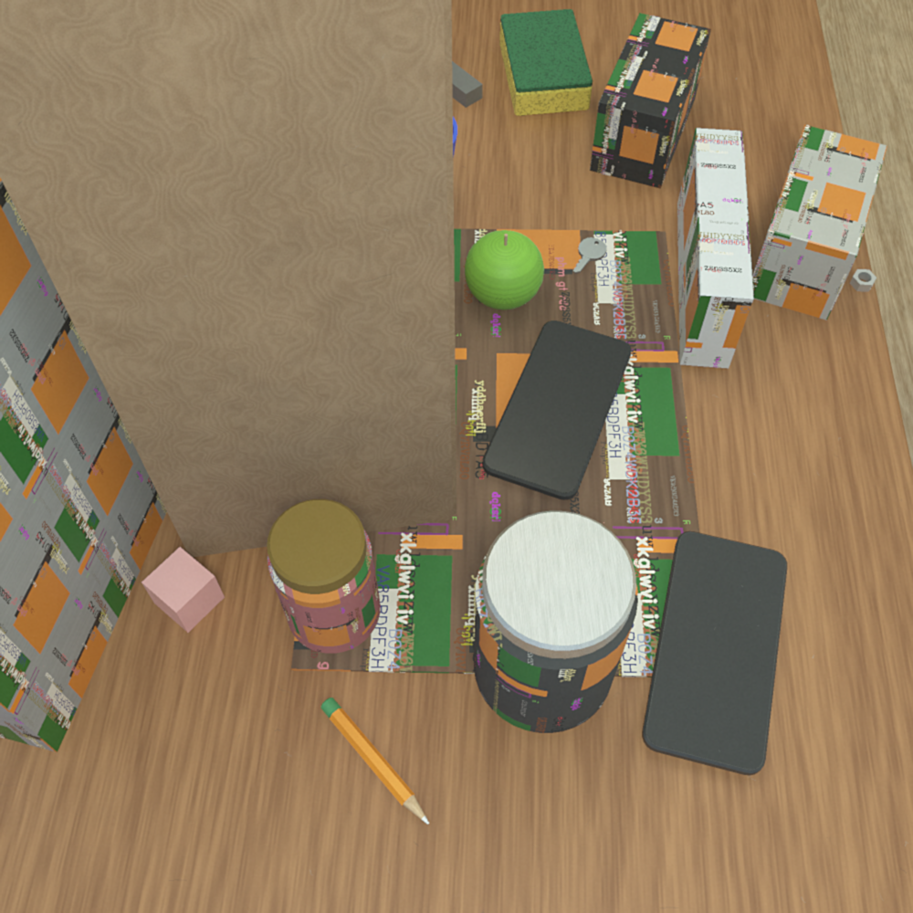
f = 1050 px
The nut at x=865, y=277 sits 33.0 inches from the camera.
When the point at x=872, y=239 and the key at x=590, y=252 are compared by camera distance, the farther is the point at x=872, y=239.
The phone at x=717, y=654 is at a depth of 26.1 inches.
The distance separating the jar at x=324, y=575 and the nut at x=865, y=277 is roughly 20.4 inches.
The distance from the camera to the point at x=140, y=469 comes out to 26.5 inches.
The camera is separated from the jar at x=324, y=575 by 23.1 inches.
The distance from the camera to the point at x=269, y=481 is 25.4 inches.
